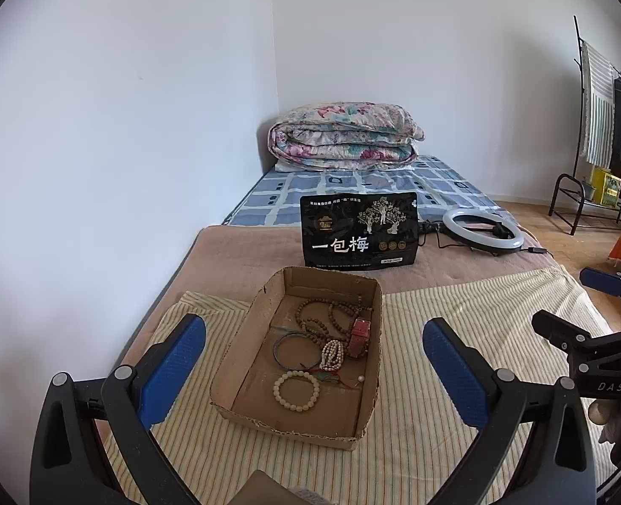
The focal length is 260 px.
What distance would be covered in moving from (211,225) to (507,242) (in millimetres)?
781

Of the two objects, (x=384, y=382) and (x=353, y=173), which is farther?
(x=353, y=173)

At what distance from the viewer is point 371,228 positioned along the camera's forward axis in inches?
20.02

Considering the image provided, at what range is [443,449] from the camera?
0.214 metres

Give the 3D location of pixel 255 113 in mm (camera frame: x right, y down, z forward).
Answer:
(-255, -636, 1060)

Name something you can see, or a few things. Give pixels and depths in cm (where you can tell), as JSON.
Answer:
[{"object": "long brown bead string", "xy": [330, 315]}, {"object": "cream bead bracelet", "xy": [296, 389]}, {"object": "red watch", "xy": [359, 335], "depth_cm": 31.8}, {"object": "black snack pouch", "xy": [359, 232], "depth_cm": 51.1}, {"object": "dark blue bangle", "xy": [296, 350]}, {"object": "clothes rack", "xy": [579, 117]}]

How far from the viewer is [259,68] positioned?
103.7 cm

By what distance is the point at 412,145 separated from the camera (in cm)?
111.5

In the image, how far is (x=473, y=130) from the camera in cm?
141.9

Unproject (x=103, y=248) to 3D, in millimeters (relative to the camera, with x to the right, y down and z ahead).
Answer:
(-337, -3, 329)

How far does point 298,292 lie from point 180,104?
0.518 metres

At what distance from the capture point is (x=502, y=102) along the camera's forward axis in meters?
1.251

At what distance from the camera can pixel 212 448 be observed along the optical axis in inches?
9.25

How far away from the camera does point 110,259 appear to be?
347mm

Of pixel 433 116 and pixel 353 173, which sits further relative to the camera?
pixel 433 116

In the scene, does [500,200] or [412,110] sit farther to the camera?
[500,200]

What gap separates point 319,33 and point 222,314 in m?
1.662

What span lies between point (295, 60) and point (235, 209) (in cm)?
113.0
